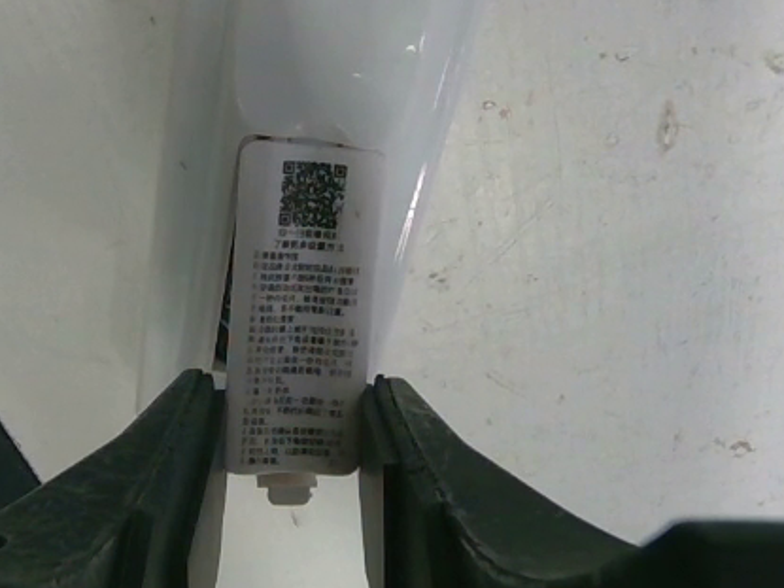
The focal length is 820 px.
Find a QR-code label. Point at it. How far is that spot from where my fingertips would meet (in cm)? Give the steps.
Where the fingertips would meet: at (291, 387), depth ≈ 14.9 cm
QR-code label: at (303, 309), depth ≈ 13.6 cm
Ahead = object depth - fingertip depth = 13.6 - 14.9 = -1.3 cm
Right of the fingertips ≈ 0.2 cm
Down from the fingertips ≈ -1.4 cm
Straight-line distance = √(ahead² + right² + down²) = √((-1.3)² + 0.2² + (-1.4)²) = 1.9 cm
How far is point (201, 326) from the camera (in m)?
0.169
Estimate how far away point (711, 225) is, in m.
0.175
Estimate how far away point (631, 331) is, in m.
0.191
